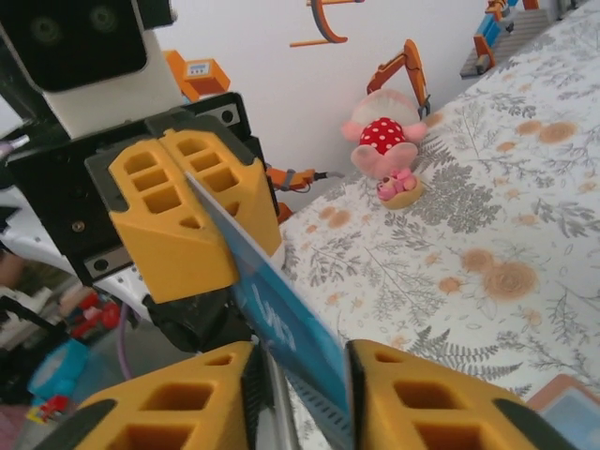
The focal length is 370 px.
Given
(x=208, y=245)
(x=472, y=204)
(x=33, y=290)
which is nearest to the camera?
(x=208, y=245)

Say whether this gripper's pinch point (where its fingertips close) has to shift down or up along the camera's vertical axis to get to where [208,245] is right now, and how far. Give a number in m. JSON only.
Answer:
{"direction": "up", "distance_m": 0.028}

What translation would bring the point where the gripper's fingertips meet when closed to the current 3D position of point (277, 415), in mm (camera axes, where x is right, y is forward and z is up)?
(-26, 304, -173)

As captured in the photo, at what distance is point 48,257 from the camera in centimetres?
41.0

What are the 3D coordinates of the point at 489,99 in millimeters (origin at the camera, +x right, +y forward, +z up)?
(297, 577, 196)

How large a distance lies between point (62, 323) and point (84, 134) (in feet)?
3.45

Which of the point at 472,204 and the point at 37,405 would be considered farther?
the point at 37,405

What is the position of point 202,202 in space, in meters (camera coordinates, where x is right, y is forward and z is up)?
(-0.030, 0.113, 0.006)

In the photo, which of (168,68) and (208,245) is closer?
(208,245)

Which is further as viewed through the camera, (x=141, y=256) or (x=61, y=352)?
(x=61, y=352)

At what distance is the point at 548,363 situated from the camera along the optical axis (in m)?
0.28

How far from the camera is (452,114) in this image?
61.0 cm

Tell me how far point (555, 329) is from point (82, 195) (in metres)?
0.34

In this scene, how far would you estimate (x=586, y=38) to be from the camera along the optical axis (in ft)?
1.78

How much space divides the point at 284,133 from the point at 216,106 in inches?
20.84

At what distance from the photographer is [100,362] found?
72.0 centimetres

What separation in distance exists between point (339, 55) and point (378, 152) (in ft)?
0.72

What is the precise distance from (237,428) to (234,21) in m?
0.65

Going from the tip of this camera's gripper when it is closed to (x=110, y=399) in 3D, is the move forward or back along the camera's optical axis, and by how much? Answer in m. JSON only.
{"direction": "back", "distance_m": 0.030}

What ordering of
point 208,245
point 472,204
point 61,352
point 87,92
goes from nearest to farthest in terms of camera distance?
point 208,245 < point 87,92 < point 472,204 < point 61,352

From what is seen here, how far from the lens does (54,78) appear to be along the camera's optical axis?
0.431 ft

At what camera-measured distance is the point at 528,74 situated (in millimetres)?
564

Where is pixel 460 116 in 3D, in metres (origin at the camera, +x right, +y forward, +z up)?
(0.257, 0.591, 0.173)

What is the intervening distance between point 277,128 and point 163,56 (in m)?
0.55

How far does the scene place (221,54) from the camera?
0.61m

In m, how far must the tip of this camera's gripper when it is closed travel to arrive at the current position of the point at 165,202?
0.07

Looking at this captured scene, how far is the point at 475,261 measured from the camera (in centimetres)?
38.7
